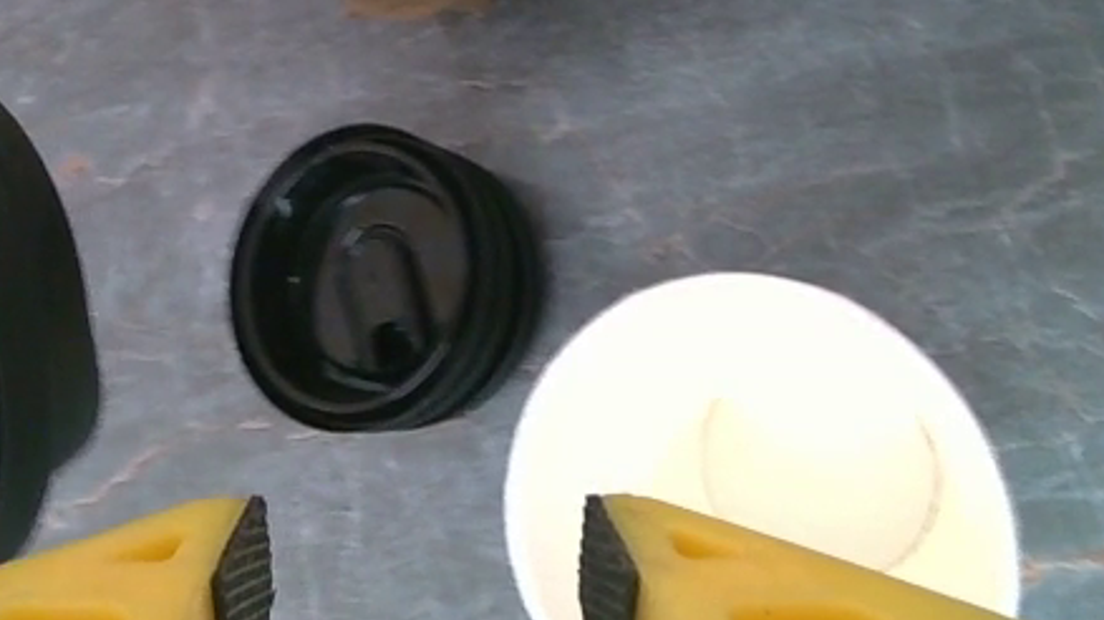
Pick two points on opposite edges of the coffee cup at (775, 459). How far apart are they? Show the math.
Physical size ≈ 8.8 cm
Opposite edges: (502, 511), (980, 421)
Apparent size = √((980 − 502)² + (511 − 421)²) = 486 px
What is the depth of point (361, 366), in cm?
29.7
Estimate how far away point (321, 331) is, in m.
0.309
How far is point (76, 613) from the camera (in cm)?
7.1
